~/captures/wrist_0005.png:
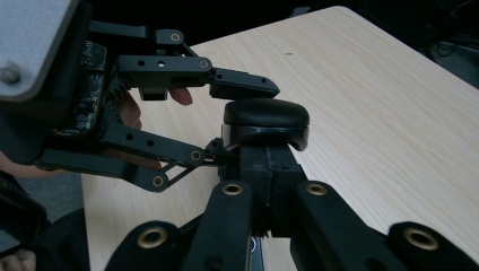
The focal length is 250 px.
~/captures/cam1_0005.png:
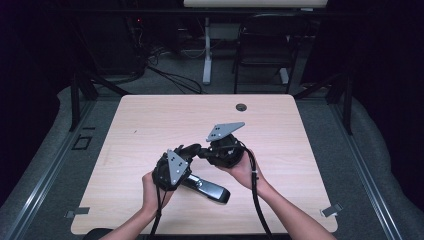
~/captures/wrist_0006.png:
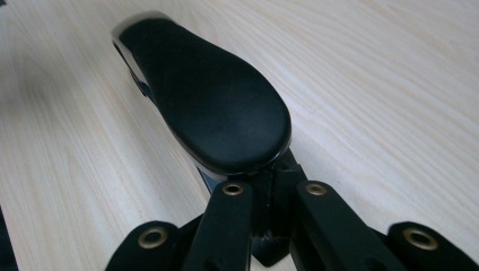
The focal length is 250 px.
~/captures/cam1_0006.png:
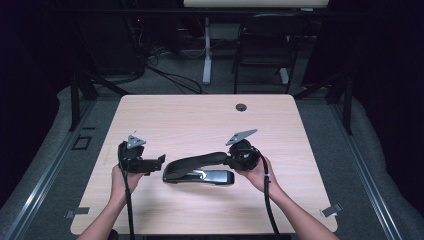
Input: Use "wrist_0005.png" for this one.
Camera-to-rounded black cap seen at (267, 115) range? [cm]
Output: 9.7 cm
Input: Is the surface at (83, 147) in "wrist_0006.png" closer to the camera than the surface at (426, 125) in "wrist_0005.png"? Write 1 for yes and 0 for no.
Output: 1
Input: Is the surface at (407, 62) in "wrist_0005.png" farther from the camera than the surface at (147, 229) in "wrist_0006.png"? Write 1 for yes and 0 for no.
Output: 1
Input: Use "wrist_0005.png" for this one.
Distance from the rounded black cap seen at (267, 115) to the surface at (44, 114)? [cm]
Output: 10.0 cm
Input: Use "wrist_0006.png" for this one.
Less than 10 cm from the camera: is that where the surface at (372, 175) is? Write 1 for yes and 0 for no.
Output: 0
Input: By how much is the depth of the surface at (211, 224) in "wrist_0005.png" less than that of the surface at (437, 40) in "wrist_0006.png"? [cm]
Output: 18.4 cm
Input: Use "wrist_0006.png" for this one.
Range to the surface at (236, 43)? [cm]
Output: 26.6 cm
